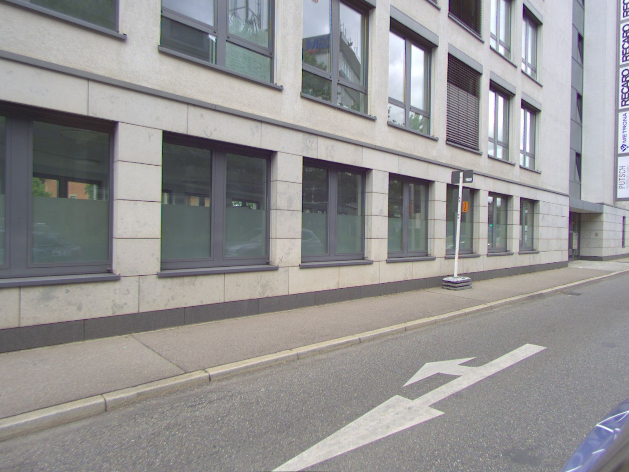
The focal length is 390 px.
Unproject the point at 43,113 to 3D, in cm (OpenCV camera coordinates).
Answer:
(-335, -146, 464)

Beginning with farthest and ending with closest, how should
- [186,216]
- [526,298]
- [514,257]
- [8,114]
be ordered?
1. [514,257]
2. [526,298]
3. [186,216]
4. [8,114]

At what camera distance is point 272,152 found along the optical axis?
23.1 feet

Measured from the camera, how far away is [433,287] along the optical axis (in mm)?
10231

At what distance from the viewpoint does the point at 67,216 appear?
4.88 metres

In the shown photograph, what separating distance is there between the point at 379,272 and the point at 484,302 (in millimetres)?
2273

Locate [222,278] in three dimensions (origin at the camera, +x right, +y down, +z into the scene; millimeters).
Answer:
(-1479, 649, 6186)

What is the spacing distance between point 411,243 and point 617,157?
2264cm

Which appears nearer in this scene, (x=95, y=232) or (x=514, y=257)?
(x=95, y=232)

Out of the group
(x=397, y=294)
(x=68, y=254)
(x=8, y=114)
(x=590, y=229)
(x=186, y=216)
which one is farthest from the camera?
(x=590, y=229)

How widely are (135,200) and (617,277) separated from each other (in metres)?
16.7

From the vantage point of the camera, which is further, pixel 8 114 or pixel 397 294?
pixel 397 294

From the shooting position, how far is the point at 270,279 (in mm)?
6828

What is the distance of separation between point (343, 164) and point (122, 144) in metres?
4.53

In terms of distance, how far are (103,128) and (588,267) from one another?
19661 millimetres

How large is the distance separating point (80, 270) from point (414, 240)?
25.4ft

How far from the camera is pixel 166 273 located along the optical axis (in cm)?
551

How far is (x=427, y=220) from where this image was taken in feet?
35.3

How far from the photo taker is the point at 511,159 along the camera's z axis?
14.4 meters

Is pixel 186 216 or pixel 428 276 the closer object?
pixel 186 216

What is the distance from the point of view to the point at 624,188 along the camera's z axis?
25155mm

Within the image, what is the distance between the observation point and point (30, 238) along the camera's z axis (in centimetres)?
459

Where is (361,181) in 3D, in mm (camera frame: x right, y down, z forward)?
(1080, -1199, 9059)
